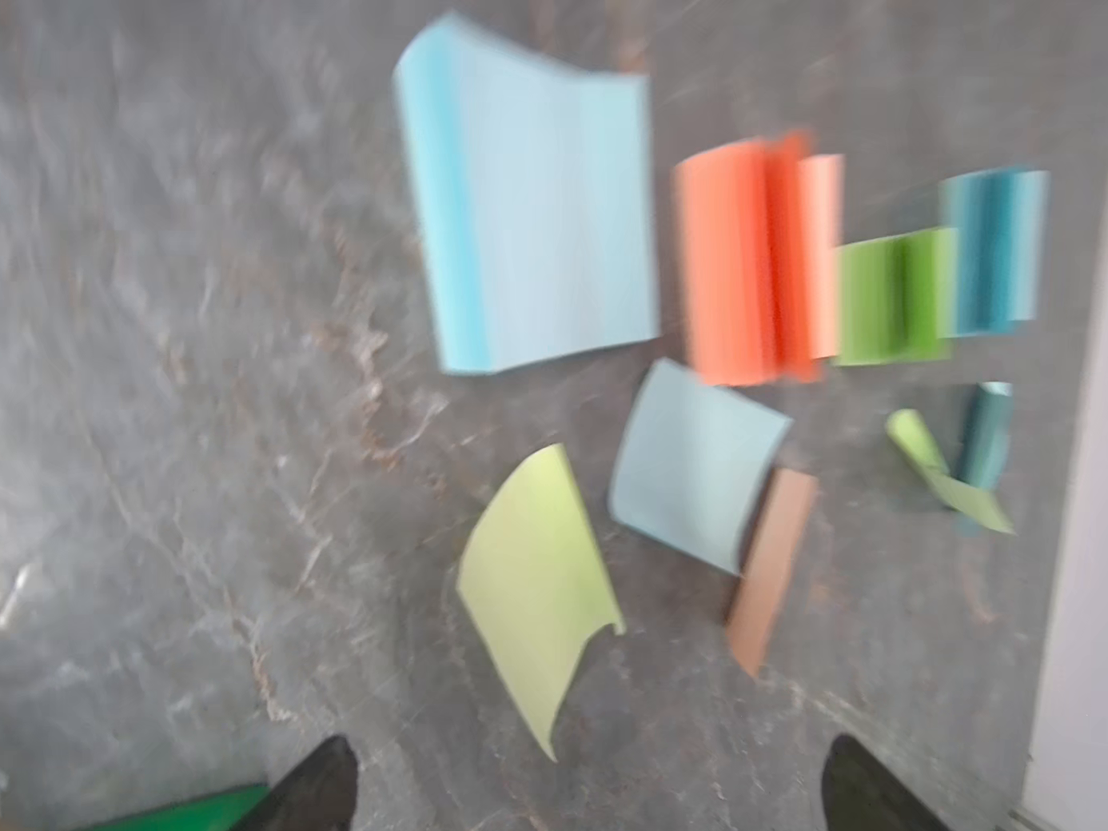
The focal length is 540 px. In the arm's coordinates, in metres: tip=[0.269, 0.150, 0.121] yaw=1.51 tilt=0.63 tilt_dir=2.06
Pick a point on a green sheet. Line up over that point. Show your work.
Green sheet: at (534, 585)
Where the gripper would land: (426, 583)
Offset right in the image ~ 0.039 m
Offset up in the image ~ -0.007 m
Image right, in the arm's axes = (cos(yaw), sin(yaw)) = (cos(1.51), sin(1.51)) = (0.061, 0.998)
Image up, in the arm's axes = (-sin(yaw), cos(yaw)) = (-0.998, 0.061)
Move = offset right * image right + offset up * image up = 0.039 * (0.061, 0.998) + (-0.007) * (-0.998, 0.061) = (0.009, 0.038) m
New position = tip + move = (0.269, 0.150) + (0.009, 0.038) = (0.278, 0.188) m
Distance to move = sqrt(0.009**2 + 0.038**2) = 0.039 m
Already lined up (within 0.02 m)? 0.039 >= 0.02, so no
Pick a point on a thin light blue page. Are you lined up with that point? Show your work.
Thin light blue page: at (699, 437)
Where the gripper would land: (426, 583)
Offset right in the image ~ 0.114 m
Offset up in the image ~ 0.042 m
Image right, in the arm's axes = (cos(yaw), sin(yaw)) = (cos(1.51), sin(1.51)) = (0.061, 0.998)
Image up, in the arm's axes = (-sin(yaw), cos(yaw)) = (-0.998, 0.061)
Move = offset right * image right + offset up * image up = 0.114 * (0.061, 0.998) + 0.042 * (-0.998, 0.061) = (-0.035, 0.116) m
New position = tip + move = (0.269, 0.150) + (-0.035, 0.116) = (0.234, 0.266) m
Distance to move = sqrt((-0.035)**2 + 0.116**2) = 0.121 m
Lined up (within 0.02 m)? 0.121 >= 0.02, so no
